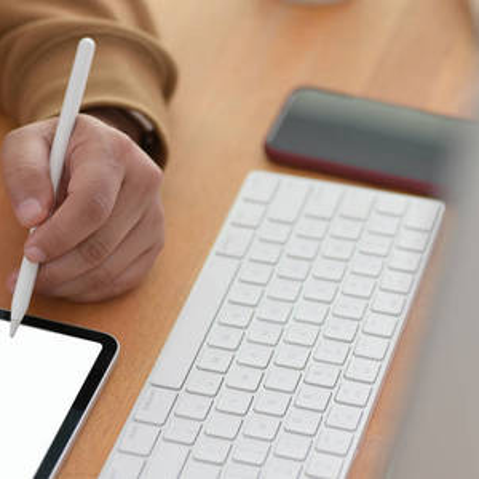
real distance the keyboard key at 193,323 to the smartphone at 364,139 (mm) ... 167
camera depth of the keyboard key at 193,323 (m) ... 0.852
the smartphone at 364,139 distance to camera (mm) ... 942
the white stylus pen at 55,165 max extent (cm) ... 15.5
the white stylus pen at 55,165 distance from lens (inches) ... 33.6
